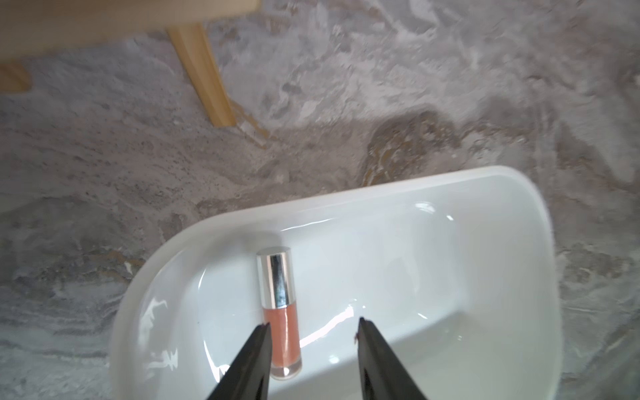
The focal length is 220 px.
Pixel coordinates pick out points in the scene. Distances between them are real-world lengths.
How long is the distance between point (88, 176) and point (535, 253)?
278 millimetres

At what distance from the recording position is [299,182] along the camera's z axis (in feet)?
0.52

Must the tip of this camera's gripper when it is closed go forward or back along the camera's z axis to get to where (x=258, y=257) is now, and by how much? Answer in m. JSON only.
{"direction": "forward", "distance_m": 0.043}

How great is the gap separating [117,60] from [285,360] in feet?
0.63

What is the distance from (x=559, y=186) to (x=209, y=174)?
345 millimetres

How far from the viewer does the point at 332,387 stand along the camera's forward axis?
0.17m

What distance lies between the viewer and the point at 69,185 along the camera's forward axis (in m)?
0.12

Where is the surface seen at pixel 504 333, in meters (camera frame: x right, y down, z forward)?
(0.150, 0.094, 0.175)

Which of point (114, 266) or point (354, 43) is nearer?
point (114, 266)

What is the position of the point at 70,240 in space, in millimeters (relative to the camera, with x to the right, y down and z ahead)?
(-134, 18, 123)

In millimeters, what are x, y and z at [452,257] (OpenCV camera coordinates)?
(120, 43, 195)

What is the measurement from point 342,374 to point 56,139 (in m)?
0.23

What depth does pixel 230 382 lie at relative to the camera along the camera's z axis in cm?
6.2

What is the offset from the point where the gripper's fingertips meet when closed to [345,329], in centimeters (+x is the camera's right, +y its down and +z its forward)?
(2.3, 3.7, 7.2)

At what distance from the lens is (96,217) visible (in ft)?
0.41

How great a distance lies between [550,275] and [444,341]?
93mm

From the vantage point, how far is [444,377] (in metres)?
0.18

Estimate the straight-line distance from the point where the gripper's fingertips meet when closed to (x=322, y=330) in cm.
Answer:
7.6

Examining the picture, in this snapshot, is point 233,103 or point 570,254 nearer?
point 233,103

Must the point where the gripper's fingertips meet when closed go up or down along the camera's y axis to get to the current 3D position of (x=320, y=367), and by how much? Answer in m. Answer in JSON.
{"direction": "down", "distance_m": 0.060}

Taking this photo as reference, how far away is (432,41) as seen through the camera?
19.2 cm

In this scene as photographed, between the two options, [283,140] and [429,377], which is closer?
[283,140]

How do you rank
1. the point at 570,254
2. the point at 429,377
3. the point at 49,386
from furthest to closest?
1. the point at 570,254
2. the point at 429,377
3. the point at 49,386

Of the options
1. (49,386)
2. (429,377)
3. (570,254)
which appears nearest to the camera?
(49,386)

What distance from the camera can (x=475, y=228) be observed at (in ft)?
0.59

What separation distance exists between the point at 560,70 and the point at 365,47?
0.24 meters

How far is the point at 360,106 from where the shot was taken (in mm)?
172
